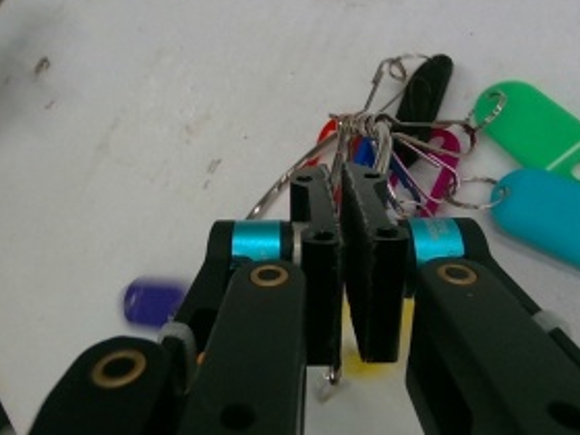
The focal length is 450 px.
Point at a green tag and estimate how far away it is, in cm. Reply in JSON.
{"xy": [541, 135], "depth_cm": 14.1}
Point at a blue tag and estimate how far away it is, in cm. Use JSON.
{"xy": [572, 222], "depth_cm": 12.6}
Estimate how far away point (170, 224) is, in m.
0.218
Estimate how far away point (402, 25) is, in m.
0.193
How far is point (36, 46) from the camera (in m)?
0.386
